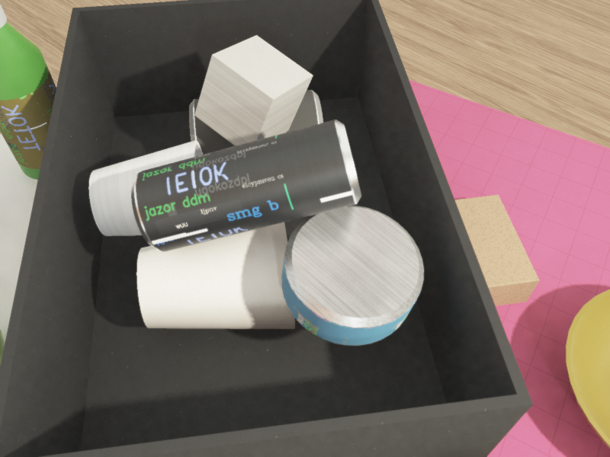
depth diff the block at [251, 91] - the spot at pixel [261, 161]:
6.9 centimeters.
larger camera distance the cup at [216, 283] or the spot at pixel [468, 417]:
The cup at [216, 283].
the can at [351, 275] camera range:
33.7 centimeters.
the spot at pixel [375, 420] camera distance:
27.4 centimeters.
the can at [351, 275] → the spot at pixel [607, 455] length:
21.8 centimeters.
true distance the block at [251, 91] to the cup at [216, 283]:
13.6 centimeters.
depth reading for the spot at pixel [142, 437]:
38.4 centimeters.
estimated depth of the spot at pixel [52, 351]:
34.7 centimeters.
